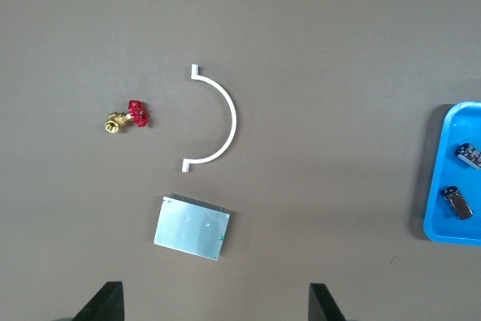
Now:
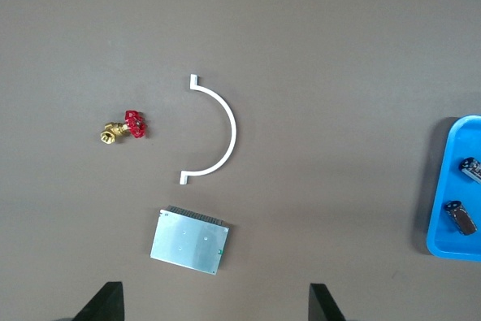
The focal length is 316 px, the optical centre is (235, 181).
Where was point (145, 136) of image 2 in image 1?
[147, 125]
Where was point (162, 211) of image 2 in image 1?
[164, 198]
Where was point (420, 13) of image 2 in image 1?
[415, 2]
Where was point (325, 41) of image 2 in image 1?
[322, 31]
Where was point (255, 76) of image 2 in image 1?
[254, 66]
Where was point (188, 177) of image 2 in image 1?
[190, 165]
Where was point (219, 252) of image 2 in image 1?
[221, 238]
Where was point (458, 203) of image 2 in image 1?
[454, 188]
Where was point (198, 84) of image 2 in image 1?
[199, 74]
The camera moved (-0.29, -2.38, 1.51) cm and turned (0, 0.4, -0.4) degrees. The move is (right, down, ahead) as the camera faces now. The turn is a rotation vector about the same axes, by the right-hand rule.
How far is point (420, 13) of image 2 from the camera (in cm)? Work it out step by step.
In image 1: (415, 2)
Lens distortion: small
With the camera's turn undone = (415, 2) rotated by (0, -0.4, 0.4) degrees = (413, 4)
Shift in y = 4 - 13 = -9 px, too small to triangulate
Estimated depth ~ 53.5 cm
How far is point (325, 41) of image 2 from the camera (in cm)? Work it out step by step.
In image 1: (322, 31)
Lens distortion: small
With the camera's turn undone = (322, 31) rotated by (0, -0.4, 0.4) degrees = (321, 32)
Shift in y = 32 - 41 = -9 px, too small to triangulate
Estimated depth ~ 54.9 cm
